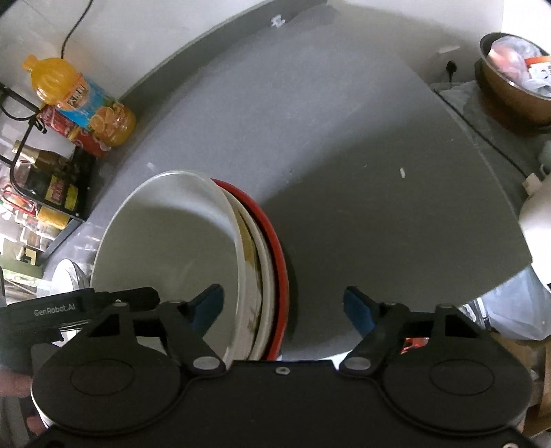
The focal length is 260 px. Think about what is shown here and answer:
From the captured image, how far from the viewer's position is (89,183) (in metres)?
0.431

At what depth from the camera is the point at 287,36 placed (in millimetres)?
317

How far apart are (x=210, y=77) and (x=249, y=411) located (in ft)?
1.428

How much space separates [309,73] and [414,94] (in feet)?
0.424

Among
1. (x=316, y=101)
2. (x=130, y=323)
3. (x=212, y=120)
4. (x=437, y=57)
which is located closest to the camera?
(x=130, y=323)

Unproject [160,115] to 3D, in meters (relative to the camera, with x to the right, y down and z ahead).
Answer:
(-0.214, -0.193, 0.374)

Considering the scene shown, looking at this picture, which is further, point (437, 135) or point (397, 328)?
point (437, 135)

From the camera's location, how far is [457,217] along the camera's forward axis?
167 millimetres

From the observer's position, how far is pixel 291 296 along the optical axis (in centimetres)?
20.1

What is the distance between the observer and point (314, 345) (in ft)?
0.597

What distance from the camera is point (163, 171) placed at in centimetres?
31.7

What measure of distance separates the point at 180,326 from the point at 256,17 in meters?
0.470

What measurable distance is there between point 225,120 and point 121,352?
11.82 inches

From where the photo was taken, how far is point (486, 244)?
0.152m

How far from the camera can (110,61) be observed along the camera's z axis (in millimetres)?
314

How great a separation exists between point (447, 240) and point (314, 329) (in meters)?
0.124

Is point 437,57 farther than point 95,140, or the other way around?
point 437,57

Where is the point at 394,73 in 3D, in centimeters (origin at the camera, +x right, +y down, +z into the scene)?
(12.1, -17.1, 22.6)

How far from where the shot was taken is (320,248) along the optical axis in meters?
0.204

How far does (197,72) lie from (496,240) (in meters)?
0.489

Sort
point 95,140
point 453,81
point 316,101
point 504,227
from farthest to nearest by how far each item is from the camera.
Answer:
1. point 453,81
2. point 95,140
3. point 316,101
4. point 504,227

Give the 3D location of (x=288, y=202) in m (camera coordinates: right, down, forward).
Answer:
(0.003, -0.022, 0.227)

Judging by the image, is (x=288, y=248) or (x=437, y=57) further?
(x=437, y=57)
